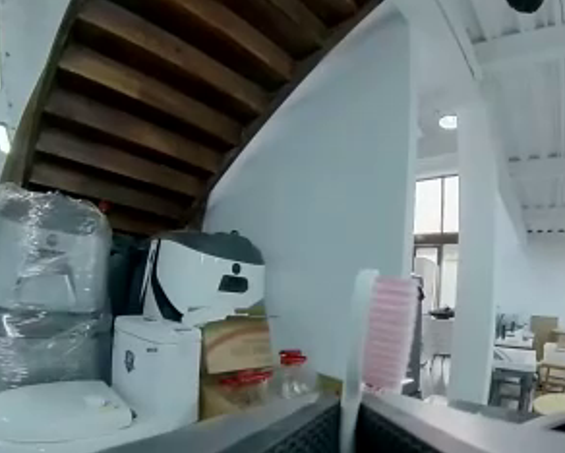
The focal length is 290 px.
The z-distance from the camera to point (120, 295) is 1.7 m.
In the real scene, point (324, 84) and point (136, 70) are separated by 1.1 m, point to point.
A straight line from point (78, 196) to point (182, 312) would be 1.4 m long.
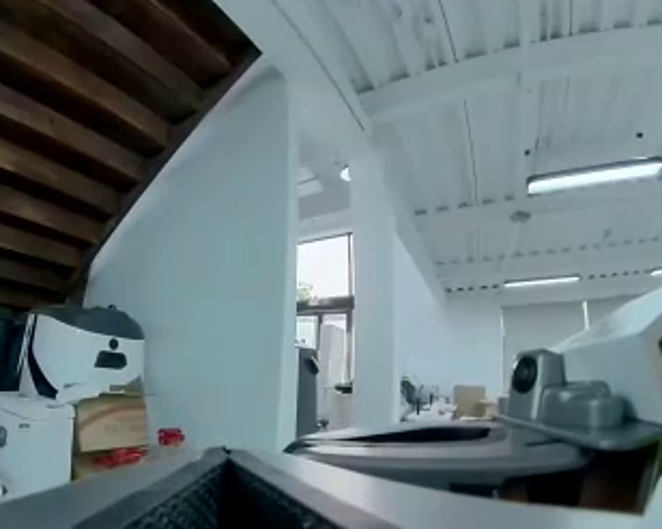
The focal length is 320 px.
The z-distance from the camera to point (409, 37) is 1.7 m.
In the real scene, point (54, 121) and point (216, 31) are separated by 1.0 m, point to point.
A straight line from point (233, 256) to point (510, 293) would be 6.0 m long.
